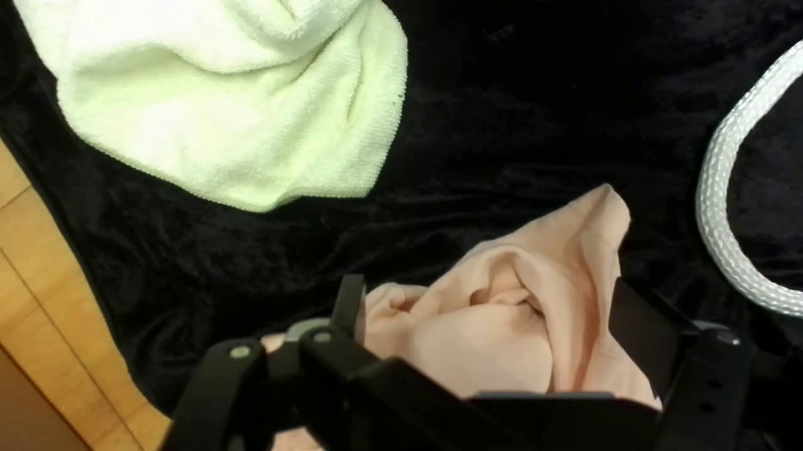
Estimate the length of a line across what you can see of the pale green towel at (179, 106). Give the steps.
Physical size ≈ 18.7 cm
Endpoints: (59, 106), (401, 106)
Size in the image = 401 − 59 = 342 px
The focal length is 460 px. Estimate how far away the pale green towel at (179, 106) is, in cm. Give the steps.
Distance = focal length × physical size / size in the image = 460 × 18.7 / 342 = 25.2 cm
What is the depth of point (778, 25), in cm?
24.5
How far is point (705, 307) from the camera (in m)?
0.244
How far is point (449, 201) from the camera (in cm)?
25.7
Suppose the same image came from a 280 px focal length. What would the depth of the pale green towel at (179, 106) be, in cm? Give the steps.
Distance = focal length × physical size / size in the image = 280 × 18.7 / 342 = 15.3 cm
